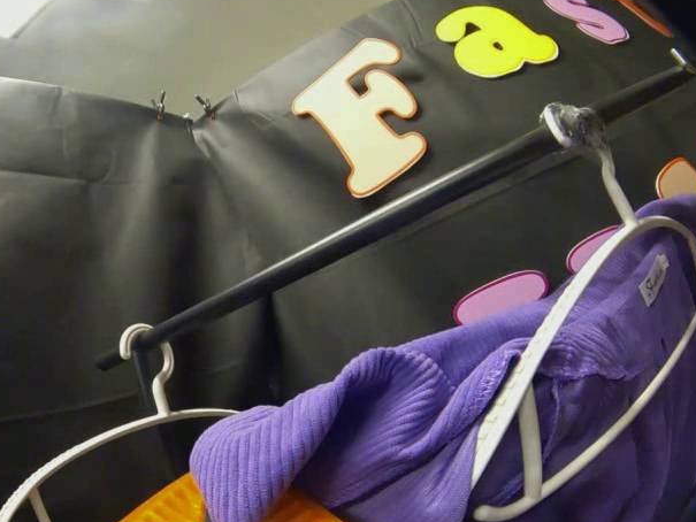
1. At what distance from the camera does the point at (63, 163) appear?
about 422 millimeters
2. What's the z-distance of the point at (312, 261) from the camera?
about 219 millimeters
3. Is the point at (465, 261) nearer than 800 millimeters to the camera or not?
yes
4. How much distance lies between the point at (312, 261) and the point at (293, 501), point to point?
about 152 millimeters
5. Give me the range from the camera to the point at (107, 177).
about 491 millimeters
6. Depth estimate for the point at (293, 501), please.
about 95 millimeters
